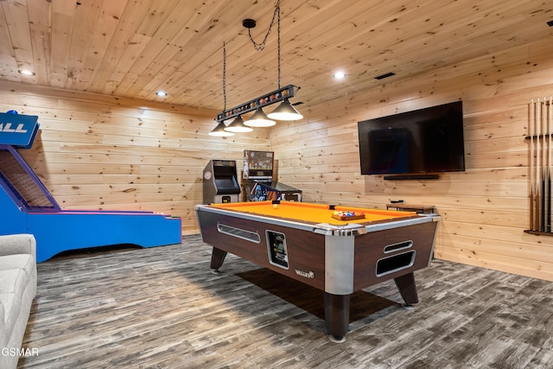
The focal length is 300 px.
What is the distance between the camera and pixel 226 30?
9.64ft

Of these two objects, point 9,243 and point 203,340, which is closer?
point 203,340

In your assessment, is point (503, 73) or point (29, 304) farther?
point (503, 73)

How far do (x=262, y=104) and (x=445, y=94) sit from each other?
2590 mm

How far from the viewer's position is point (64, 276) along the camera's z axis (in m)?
3.38

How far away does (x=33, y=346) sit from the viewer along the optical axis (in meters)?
1.96

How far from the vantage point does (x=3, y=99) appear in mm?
4414

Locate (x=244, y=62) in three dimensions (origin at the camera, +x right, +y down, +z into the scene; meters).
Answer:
(-0.40, -1.51, 3.77)

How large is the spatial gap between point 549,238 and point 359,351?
2.73 m

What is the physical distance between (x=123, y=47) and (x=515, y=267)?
16.4ft

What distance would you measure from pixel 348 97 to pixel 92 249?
489cm

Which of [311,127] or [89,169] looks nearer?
[89,169]

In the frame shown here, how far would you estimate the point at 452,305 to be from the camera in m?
2.57

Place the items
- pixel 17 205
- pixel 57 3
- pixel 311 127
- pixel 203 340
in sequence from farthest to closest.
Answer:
pixel 311 127, pixel 17 205, pixel 57 3, pixel 203 340

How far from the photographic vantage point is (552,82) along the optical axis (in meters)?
3.16

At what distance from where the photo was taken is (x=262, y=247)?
2.46 meters

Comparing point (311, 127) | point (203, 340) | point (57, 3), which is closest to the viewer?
point (203, 340)

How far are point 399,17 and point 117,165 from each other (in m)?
4.82

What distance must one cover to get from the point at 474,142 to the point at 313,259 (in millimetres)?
2985

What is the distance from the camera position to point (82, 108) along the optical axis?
5.03m

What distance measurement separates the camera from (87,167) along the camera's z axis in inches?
199

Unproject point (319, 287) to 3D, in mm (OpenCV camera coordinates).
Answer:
(279, 671, 1979)

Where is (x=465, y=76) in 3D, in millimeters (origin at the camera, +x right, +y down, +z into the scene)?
(2364, -1352, 3801)
